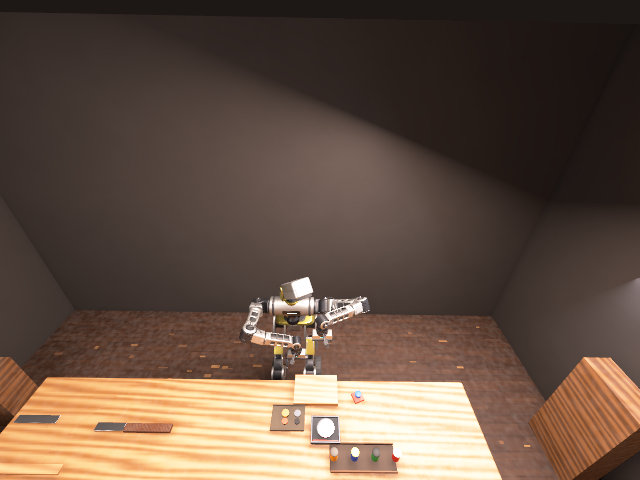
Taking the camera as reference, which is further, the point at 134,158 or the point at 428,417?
the point at 134,158

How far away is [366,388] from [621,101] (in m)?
2.428

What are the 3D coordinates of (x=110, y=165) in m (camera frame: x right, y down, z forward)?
(-1.650, -0.587, 2.288)

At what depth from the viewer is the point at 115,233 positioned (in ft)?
8.661

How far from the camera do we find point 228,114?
207.7 centimetres

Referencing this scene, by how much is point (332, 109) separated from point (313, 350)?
1.762 m

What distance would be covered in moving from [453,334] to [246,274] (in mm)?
2208

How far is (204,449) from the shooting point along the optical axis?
1.443 meters

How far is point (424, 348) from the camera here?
285.7 centimetres

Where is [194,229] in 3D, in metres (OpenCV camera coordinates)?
(-1.128, -0.094, 2.612)

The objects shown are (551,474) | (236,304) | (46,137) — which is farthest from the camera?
(236,304)

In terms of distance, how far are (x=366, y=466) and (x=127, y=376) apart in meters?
2.263

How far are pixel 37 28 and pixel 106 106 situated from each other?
1.673 ft

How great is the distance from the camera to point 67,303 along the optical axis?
10.177 feet

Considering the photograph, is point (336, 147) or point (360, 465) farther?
point (336, 147)

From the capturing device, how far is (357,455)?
4.486ft

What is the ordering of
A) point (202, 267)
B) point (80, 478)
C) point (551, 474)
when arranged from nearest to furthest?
point (80, 478), point (551, 474), point (202, 267)

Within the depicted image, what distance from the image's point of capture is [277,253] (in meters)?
2.756

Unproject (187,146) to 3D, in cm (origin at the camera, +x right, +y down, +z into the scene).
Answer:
(-100.5, -70.9, 220.3)

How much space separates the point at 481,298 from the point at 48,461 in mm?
3472

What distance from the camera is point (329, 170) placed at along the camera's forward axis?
7.554 ft

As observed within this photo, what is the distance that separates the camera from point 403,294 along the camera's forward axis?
3.044 meters

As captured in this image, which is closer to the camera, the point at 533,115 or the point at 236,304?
the point at 533,115
